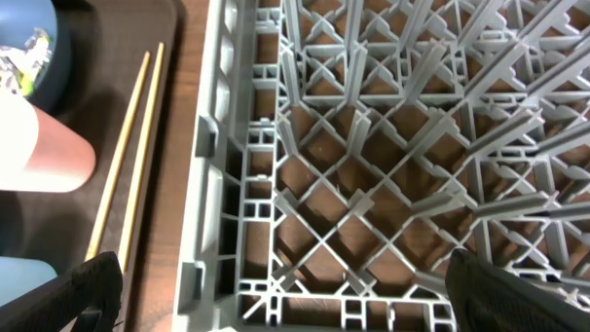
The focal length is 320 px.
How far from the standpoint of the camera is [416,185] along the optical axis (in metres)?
0.285

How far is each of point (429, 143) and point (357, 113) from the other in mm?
77

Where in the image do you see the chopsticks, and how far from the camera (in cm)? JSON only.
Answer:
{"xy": [119, 153], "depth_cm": 30.8}

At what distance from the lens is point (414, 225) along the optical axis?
0.279m

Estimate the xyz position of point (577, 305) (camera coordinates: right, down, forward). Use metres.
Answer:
(0.207, 0.102, 0.237)

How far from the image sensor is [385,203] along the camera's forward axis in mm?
285

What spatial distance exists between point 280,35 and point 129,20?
183mm

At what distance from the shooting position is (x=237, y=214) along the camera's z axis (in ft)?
0.922

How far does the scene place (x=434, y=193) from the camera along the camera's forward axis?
282mm

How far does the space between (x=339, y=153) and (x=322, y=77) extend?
0.255 feet

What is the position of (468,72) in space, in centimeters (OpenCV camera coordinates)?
(16.4, -8.8, 30.0)

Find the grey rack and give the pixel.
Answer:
[367, 134]

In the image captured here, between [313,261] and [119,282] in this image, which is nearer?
[119,282]

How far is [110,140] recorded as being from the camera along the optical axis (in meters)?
0.320

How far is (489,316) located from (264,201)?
0.216 metres

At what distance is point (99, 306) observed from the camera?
78 millimetres

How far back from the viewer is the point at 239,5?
10.98 inches

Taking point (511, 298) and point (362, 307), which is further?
point (362, 307)

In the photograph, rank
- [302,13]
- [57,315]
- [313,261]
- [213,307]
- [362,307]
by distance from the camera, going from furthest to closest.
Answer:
[302,13]
[313,261]
[362,307]
[213,307]
[57,315]
